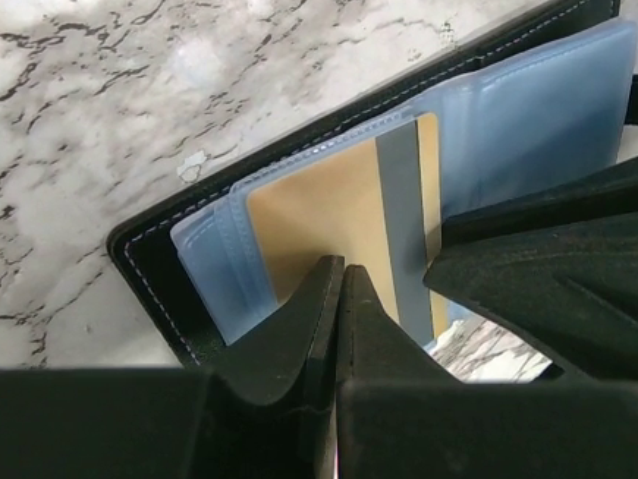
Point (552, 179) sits 18 centimeters from the camera.
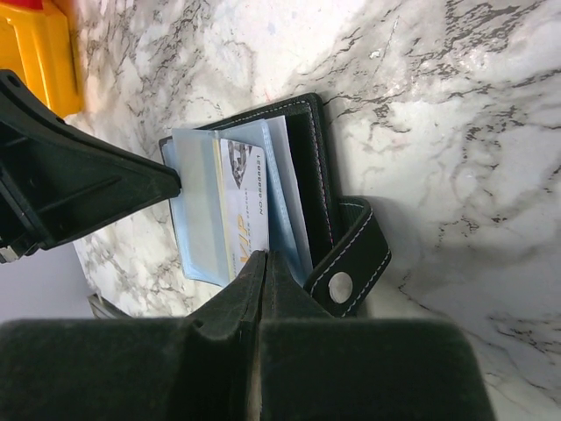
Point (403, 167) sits 12 centimeters from the camera.
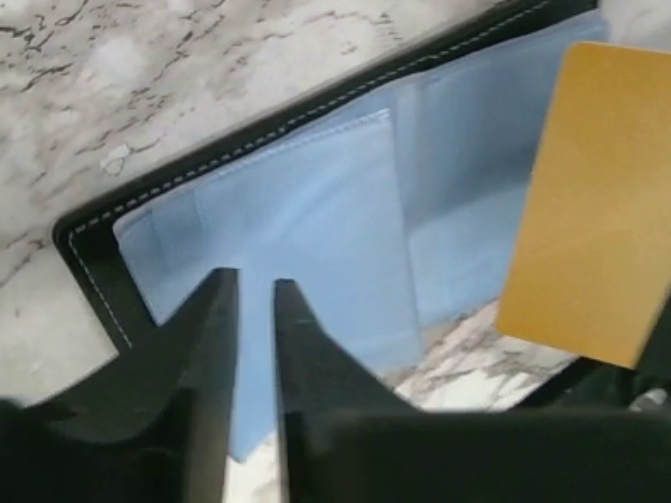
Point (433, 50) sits 17 centimeters from the camera.
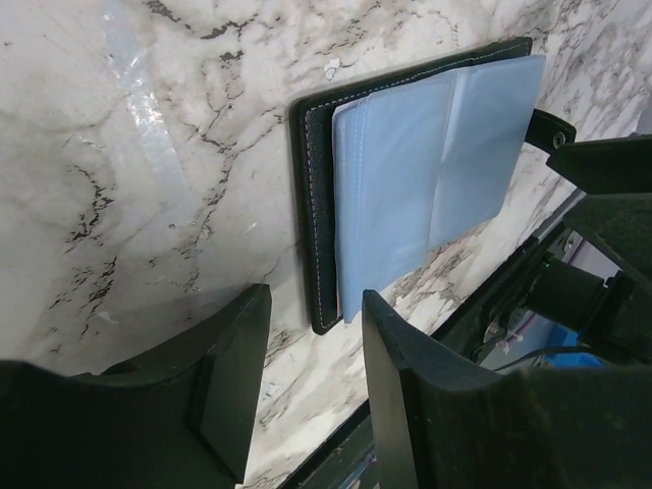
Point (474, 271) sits 31 centimeters from the camera.
